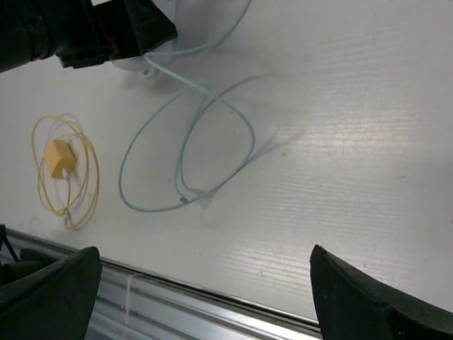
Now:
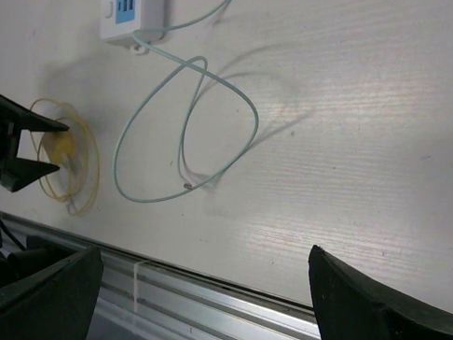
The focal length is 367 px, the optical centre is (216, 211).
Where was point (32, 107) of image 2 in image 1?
[36, 125]
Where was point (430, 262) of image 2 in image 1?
[406, 273]
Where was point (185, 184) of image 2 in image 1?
[182, 198]
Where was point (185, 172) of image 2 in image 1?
[181, 187]
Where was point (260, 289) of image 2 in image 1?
[249, 300]
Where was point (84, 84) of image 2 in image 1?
[89, 104]
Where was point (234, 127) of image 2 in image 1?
[230, 147]
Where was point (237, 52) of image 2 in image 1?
[235, 80]
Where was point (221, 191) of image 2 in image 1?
[215, 207]
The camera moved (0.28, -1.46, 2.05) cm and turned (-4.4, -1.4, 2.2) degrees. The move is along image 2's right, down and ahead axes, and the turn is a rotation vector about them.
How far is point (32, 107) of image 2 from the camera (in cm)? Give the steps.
Match in image 1: (36, 125)
Lens distortion: small
With the camera's turn undone = (36, 125) rotated by (4.4, 1.4, -2.2) degrees = (40, 103)
Parallax in x = 40 - 32 = 8 px, too small to triangulate
Depth ~ 60.6 cm
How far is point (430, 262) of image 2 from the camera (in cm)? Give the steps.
Match in image 1: (406, 273)
Lens distortion: small
With the camera's turn undone = (406, 273) rotated by (4.4, 1.4, -2.2) degrees = (417, 237)
Parallax in y = 237 - 262 = -25 px
Pixels from centre = 237 - 211 = 26 px
Depth = (focal length * move down - pixels from centre * move ahead) / parallax = (367 * (-1.46) - 26 * 2.05) / (-25) = (-535.82 - 53.3) / (-25) = -589.12 / (-25) = 23.6 cm
